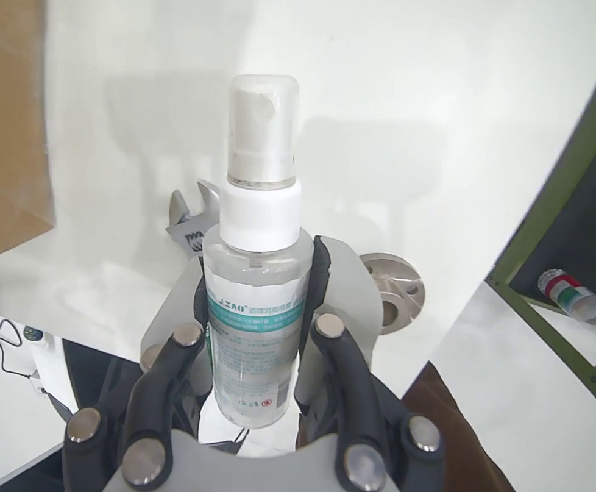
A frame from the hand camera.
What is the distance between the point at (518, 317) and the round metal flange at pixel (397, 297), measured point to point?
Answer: It's about 0.948m.
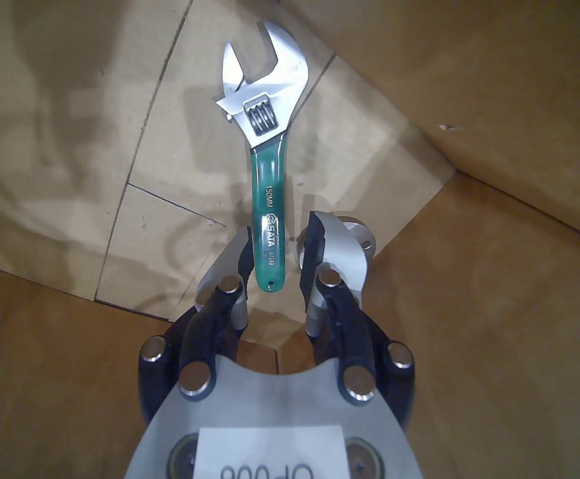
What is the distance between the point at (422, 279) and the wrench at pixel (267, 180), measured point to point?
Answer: It's about 0.112m.
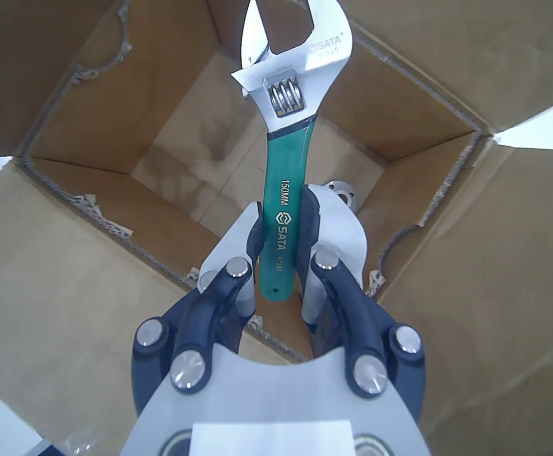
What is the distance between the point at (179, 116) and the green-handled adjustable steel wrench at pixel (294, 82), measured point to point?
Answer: It's about 0.285m.
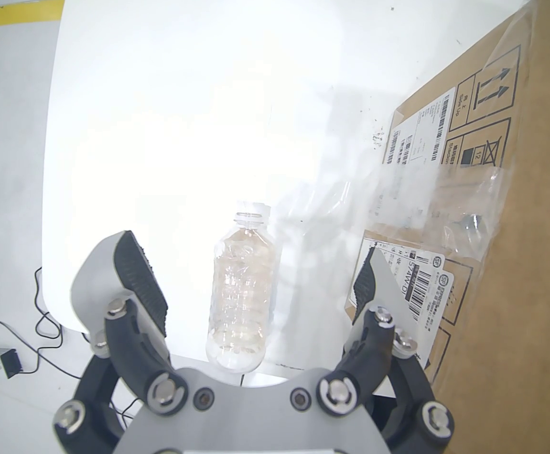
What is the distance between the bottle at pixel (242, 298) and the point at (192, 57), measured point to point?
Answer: It's about 0.279m.
